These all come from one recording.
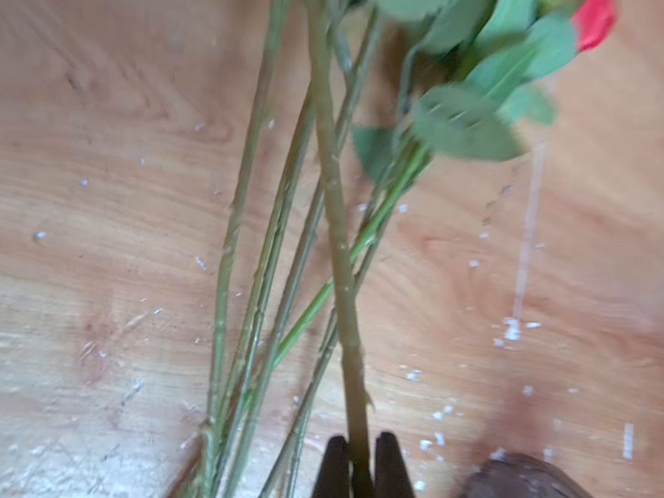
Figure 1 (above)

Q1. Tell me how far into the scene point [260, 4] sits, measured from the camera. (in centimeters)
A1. Around 20.3 cm

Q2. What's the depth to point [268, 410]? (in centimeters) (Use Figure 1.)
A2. Around 22.1 cm

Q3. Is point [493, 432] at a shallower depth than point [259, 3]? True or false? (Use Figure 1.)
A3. False

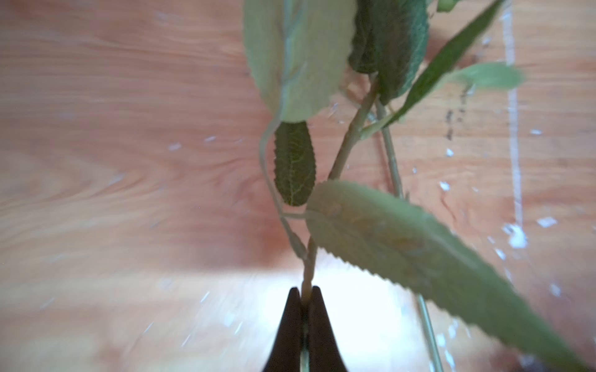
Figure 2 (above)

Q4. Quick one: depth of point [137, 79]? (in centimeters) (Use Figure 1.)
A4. Around 18.4 cm

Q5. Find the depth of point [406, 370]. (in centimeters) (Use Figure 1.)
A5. Around 25.6 cm

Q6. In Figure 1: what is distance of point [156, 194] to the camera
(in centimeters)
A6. Around 19.2 cm

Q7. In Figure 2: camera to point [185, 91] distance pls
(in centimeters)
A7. Around 11.0 cm

